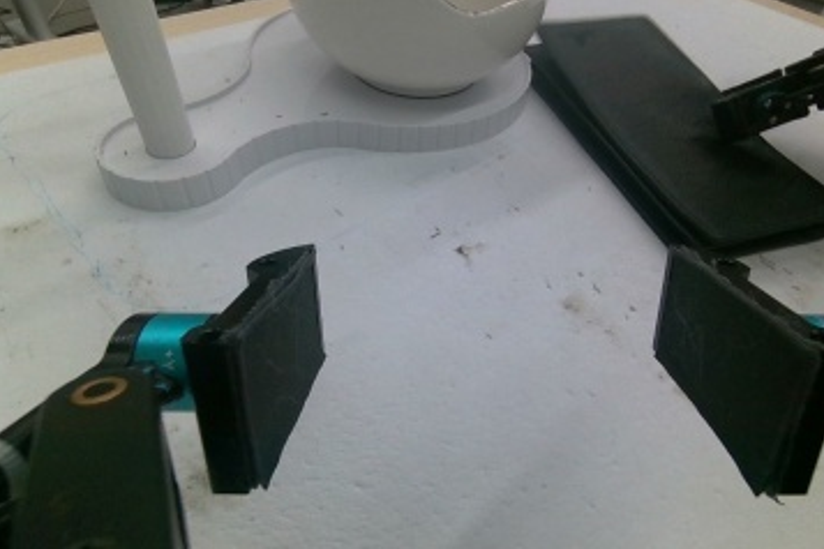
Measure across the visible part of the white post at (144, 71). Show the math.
True size ≈ 1.9 cm
Edge pixels: (122, 81), (169, 62)
Size in pixels = sqrt((169 - 122)^2 + (81 - 62)^2) = 51 px
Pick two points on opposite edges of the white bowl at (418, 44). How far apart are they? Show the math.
True size ≈ 10.1 cm
Edge pixels: (319, 46), (522, 46)
Size in pixels = 522 - 319 = 203 px
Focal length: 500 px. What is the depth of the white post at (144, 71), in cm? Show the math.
Depth = focal length * true size / size in pixels = 500 * 1.9 / 51 = 18.6 cm
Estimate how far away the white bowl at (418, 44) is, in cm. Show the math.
Depth = focal length * true size / size in pixels = 500 * 10.1 / 203 = 24.9 cm
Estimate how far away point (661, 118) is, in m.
0.278
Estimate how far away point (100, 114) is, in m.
0.251
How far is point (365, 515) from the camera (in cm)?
14.1
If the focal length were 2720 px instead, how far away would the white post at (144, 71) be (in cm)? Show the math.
Depth = focal length * true size / size in pixels = 2720 * 1.9 / 51 = 101.3 cm
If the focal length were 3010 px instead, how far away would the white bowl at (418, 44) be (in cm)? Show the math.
Depth = focal length * true size / size in pixels = 3010 * 10.1 / 203 = 149.8 cm
